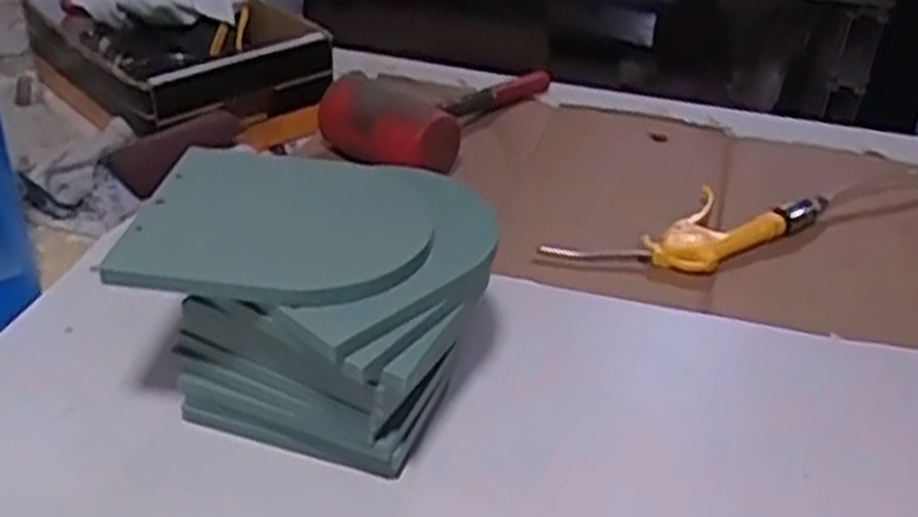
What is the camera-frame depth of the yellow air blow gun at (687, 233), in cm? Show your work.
Edge pixels: (537, 251), (837, 193)
True size parallel to the image plane ≈ 27.6 cm
Size in pixels = sqrt((837 - 537)^2 + (251 - 193)^2) = 306 px
Focal length ≈ 950 px
Distance = focal length * true size / size in pixels = 950 * 27.6 / 306 = 85.7 cm
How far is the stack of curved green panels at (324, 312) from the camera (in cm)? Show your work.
Edge pixels: (102, 259), (453, 358)
True size parallel to the image plane ≈ 23.4 cm
Size in pixels = sqrt((453 - 102)^2 + (358 - 259)^2) = 365 px
Distance = focal length * true size / size in pixels = 950 * 23.4 / 365 = 60.9 cm
